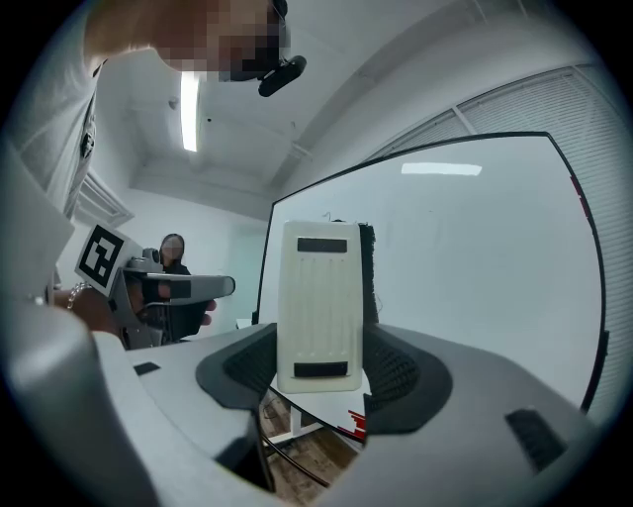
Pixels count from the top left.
(1) The eraser at <316, 297> and point <245, 230>: which of them is farther from the lens?
Solution: point <245, 230>
(2) Does point <316, 148> appear closer to the camera than point <213, 369> in this picture?
Solution: nope
(3) Find the distance between point <314, 301> and the camera. In metres, please. A rough figure will do.
Solution: roughly 0.1m
(4) What is the distance between the camera and point <266, 204> in metres? A rough figure will do.
Solution: roughly 2.9m
